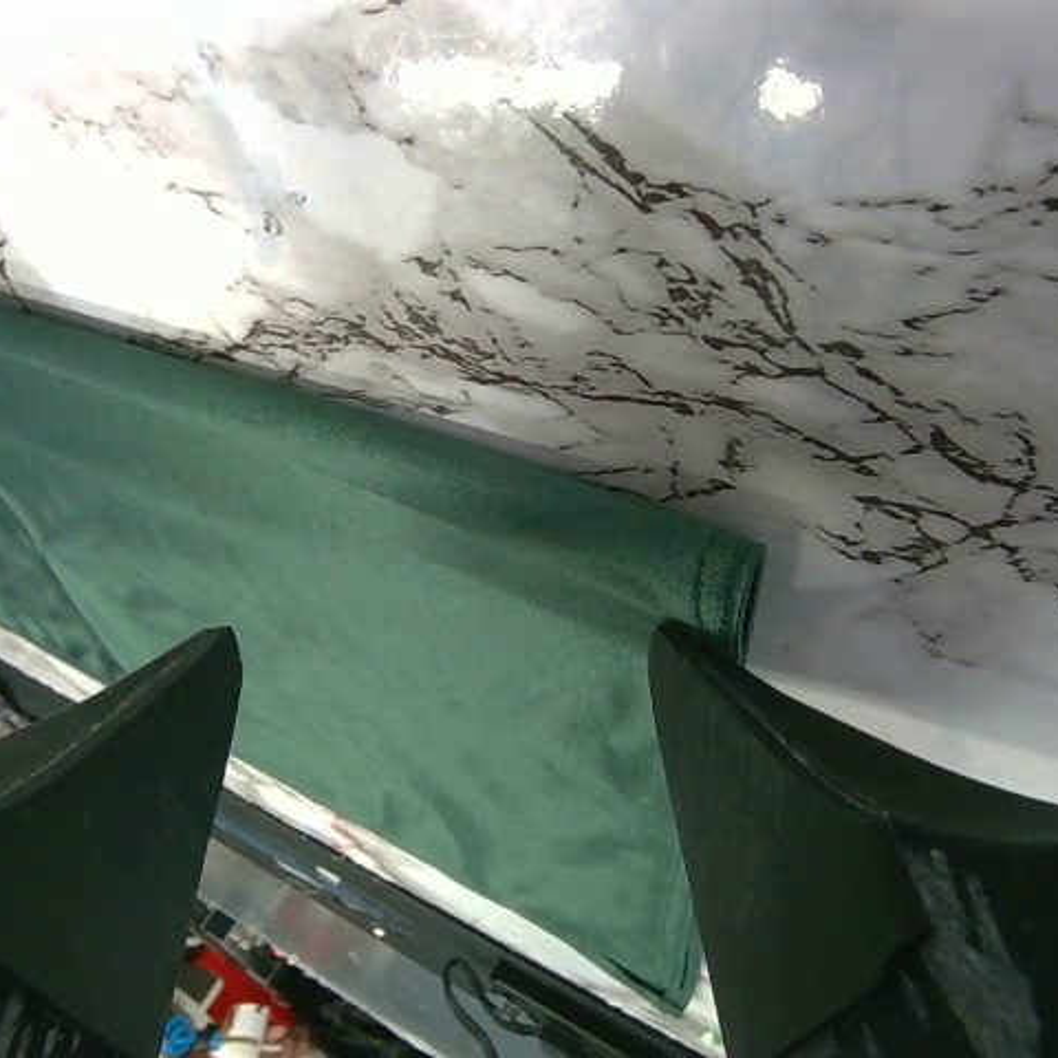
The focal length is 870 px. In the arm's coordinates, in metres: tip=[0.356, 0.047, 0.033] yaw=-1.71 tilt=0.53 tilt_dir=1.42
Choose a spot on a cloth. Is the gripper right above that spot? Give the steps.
Cloth: at (444, 607)
Where the gripper would land: (492, 576)
Offset right in the picture ~ -0.012 m
Offset up in the picture ~ -0.019 m
Picture right, in the arm's axes = (cos(yaw), sin(yaw)) = (cos(-1.71), sin(-1.71)) = (-0.139, -0.990)
Picture up, in the arm's axes = (-sin(yaw), cos(yaw)) = (0.990, -0.139)
Move = offset right * picture right + offset up * picture up = -0.012 * (-0.139, -0.990) + (-0.019) * (0.990, -0.139) = (-0.017, 0.015) m
New position = tip + move = (0.356, 0.047) + (-0.017, 0.015) = (0.339, 0.062) m
Distance to move = sqrt((-0.017)**2 + 0.015**2) = 0.023 m
Lined up (within 0.02 m)? 0.023 >= 0.02, so no
